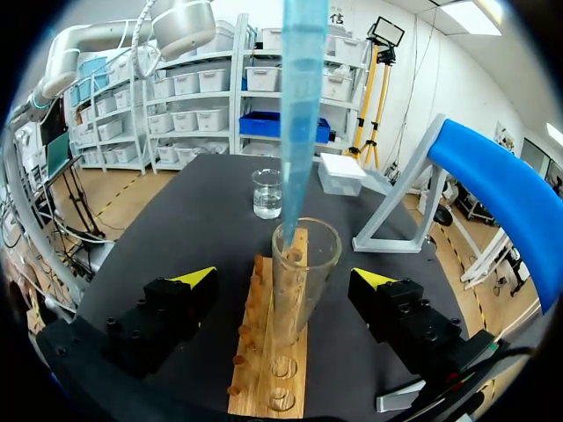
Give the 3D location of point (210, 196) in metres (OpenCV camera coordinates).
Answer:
(-0.179, -0.021, 0.420)

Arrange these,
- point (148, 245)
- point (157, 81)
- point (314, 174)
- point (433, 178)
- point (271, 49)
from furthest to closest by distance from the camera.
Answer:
point (157, 81)
point (271, 49)
point (314, 174)
point (148, 245)
point (433, 178)

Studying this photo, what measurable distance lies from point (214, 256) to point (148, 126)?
227.0 cm

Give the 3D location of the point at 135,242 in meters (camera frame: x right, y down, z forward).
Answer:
(-0.296, 0.073, 0.274)

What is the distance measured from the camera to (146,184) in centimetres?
179.1

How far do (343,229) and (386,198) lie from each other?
12.3 centimetres

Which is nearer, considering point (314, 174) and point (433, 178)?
point (433, 178)

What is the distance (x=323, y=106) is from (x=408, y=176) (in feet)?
6.780

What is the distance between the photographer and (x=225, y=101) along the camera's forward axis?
1.945m

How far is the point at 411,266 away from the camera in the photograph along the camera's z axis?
0.936ft

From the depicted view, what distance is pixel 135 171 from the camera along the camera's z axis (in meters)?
2.032

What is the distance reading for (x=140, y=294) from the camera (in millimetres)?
196

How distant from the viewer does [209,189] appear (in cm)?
44.5

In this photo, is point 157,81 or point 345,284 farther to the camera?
point 157,81

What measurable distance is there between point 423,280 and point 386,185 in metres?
0.307

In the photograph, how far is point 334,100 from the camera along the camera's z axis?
1.418 meters

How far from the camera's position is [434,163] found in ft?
0.681
